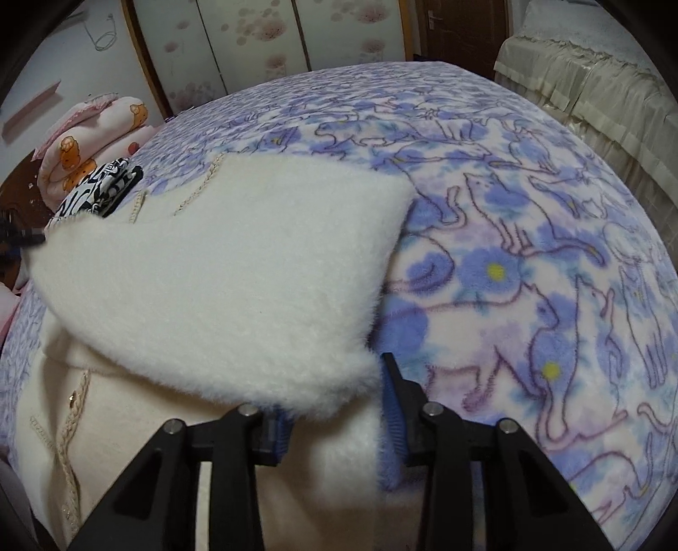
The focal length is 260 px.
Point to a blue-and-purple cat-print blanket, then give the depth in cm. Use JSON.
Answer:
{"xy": [530, 263], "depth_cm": 14.6}

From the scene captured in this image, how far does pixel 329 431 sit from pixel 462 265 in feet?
0.420

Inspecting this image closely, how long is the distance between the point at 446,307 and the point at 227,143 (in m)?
0.450

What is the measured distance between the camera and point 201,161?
35.3cm

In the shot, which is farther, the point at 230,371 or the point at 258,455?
the point at 230,371

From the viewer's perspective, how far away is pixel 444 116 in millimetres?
318

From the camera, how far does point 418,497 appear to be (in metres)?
0.091

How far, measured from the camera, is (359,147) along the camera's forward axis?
0.276 m

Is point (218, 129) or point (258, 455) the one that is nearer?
point (258, 455)

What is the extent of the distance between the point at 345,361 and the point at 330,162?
0.671ft

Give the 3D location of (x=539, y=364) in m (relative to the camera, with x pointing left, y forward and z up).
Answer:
(-0.113, 0.111, -0.042)

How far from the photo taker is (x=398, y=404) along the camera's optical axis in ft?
0.277

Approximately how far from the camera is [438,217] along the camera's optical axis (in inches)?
7.29

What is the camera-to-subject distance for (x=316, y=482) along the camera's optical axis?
0.100 m

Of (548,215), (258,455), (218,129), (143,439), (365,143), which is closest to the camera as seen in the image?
(258,455)

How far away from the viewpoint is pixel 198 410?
129 millimetres

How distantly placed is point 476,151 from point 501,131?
0.105 meters

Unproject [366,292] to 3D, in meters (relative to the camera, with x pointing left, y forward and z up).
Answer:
(-0.014, 0.138, -0.001)
